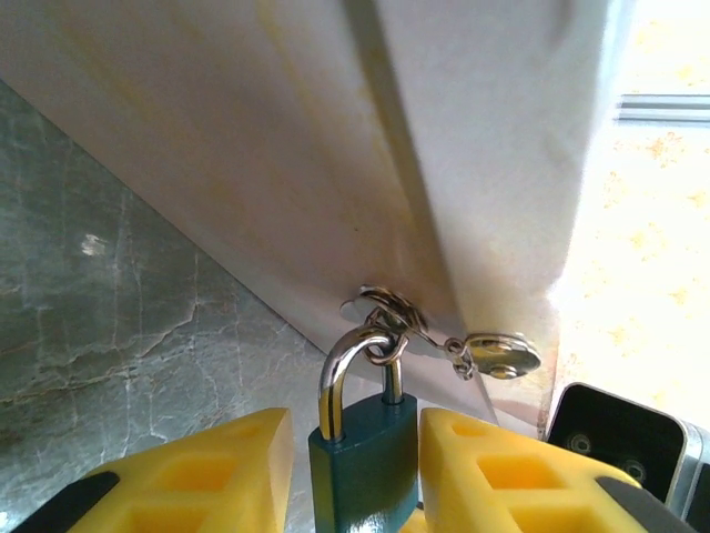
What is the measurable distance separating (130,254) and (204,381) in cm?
4.5

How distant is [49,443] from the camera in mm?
88

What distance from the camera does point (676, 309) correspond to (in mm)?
595

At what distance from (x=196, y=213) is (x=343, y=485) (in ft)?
0.199

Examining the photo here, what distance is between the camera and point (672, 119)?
63.1 centimetres

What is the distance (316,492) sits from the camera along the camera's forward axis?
0.082 meters

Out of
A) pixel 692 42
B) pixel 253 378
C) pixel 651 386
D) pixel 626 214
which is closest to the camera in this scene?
pixel 253 378

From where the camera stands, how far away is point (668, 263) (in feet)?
2.001

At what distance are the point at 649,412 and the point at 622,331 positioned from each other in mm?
560

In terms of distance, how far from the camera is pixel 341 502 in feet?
0.261

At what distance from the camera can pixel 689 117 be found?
2.035ft

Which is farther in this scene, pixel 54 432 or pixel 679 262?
pixel 679 262

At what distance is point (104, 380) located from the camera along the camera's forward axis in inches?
3.75

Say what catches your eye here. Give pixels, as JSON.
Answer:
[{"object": "shackle", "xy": [353, 361]}]

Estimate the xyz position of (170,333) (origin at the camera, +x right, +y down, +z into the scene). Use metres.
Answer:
(-0.045, 0.017, 0.109)

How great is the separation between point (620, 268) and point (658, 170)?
15.7cm

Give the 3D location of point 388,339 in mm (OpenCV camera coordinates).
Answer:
(8, 14, 85)

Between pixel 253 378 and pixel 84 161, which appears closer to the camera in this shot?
pixel 84 161
